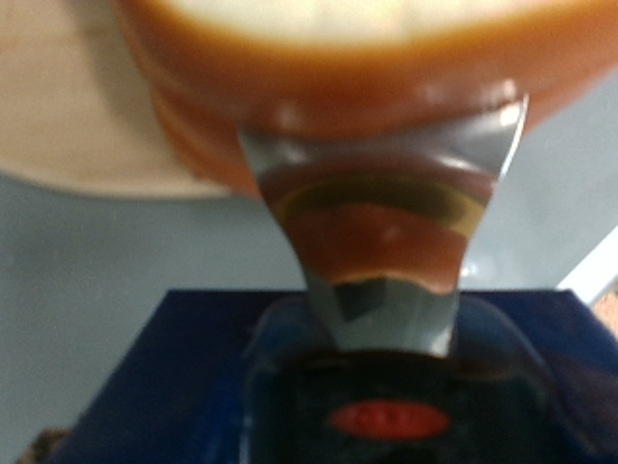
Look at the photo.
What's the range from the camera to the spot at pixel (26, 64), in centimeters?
Roughly 12.7 centimeters.
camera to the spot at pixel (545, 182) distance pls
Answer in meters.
Roughly 0.140 meters.
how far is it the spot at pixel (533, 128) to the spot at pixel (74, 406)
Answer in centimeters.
Roughly 12.6 centimeters.
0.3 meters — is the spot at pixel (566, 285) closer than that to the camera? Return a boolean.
True
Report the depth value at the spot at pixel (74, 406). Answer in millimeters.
Roughly 135 millimeters.
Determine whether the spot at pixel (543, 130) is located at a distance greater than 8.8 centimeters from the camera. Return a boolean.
True
